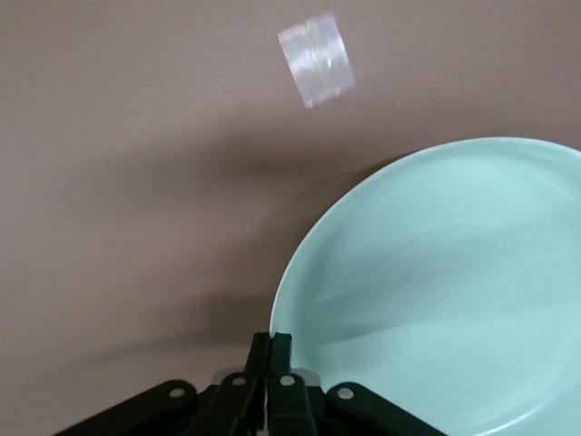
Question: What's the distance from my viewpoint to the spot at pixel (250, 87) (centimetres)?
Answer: 14.6 cm

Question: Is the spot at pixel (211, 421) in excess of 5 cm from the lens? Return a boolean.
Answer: true

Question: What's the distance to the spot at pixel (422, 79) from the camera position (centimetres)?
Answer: 14.6 cm

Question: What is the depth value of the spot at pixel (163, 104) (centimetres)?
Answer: 14.7 cm

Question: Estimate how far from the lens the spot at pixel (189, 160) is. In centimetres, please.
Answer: 15.4 cm

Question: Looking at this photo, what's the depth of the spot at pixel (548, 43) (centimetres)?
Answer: 14.3 cm

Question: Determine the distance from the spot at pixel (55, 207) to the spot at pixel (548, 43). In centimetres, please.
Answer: 22.3 cm

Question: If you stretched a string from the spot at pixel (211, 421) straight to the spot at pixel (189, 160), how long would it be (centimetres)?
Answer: 10.4 cm

